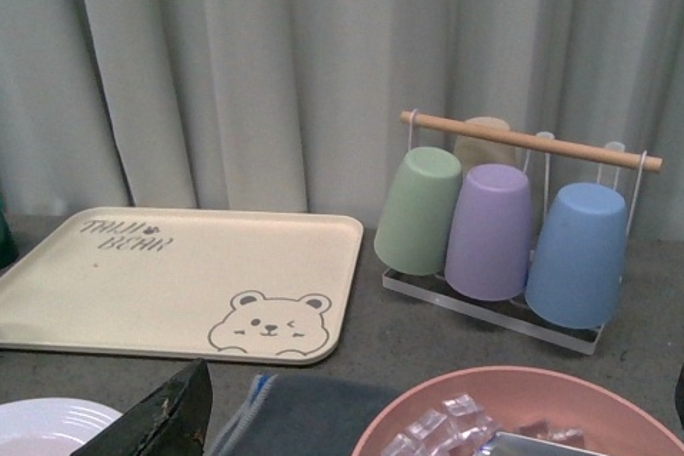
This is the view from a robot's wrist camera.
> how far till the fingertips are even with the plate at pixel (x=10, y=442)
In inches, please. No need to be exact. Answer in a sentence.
The gripper's remaining advance to be level with the plate at pixel (x=10, y=442) is 8 in.
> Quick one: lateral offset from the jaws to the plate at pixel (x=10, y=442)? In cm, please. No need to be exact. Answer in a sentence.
Measured left/right from the fingertips, the plate at pixel (x=10, y=442) sits 28 cm to the left.
